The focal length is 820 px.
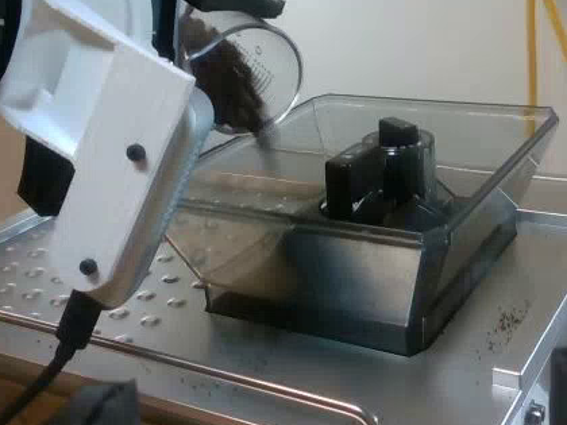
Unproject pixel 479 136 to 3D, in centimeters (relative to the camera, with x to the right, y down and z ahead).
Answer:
(9.8, -3.8, 41.0)

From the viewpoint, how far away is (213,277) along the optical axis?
0.348m

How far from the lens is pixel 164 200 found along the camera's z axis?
271mm

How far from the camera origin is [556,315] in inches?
12.72

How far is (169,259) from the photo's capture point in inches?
16.47

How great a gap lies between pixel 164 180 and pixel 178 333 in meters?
0.098

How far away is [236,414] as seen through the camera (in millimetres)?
287

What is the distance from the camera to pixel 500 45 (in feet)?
3.594

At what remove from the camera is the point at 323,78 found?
49.41 inches

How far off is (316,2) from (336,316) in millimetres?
965

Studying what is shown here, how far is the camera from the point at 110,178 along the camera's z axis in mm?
269

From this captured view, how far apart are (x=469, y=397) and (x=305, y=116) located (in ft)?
0.645

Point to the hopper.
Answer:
(427, 216)

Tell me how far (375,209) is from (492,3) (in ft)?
2.651

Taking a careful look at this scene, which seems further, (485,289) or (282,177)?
(282,177)

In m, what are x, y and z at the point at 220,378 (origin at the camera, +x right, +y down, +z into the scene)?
(-0.023, 0.061, 0.305)

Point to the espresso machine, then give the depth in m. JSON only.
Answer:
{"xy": [292, 374], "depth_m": 0.306}

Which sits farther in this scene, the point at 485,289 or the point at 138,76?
the point at 485,289
